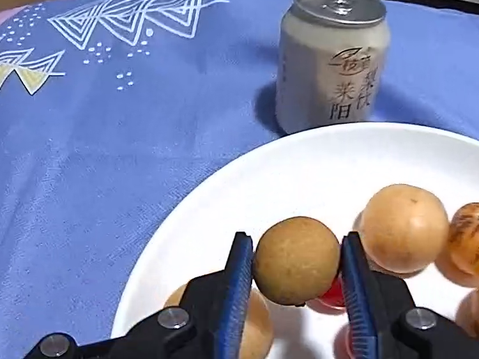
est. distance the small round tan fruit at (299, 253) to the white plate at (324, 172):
3.9 in
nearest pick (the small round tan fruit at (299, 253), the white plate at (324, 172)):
the small round tan fruit
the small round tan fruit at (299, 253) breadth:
1.0 in
